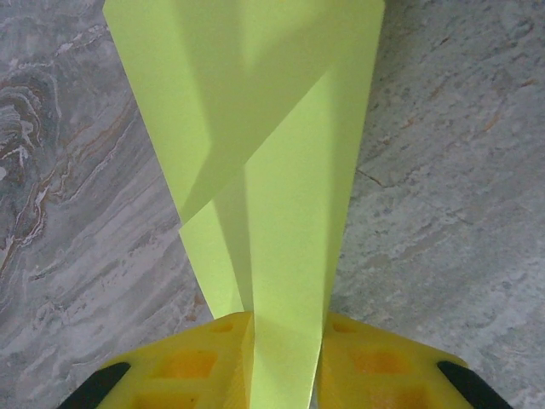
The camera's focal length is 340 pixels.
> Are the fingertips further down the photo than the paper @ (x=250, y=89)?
Yes.
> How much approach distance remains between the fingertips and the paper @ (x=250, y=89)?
Roughly 4.4 cm.
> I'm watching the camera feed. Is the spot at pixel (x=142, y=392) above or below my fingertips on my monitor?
Below.
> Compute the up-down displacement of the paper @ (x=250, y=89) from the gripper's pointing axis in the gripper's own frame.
5.9 cm up.
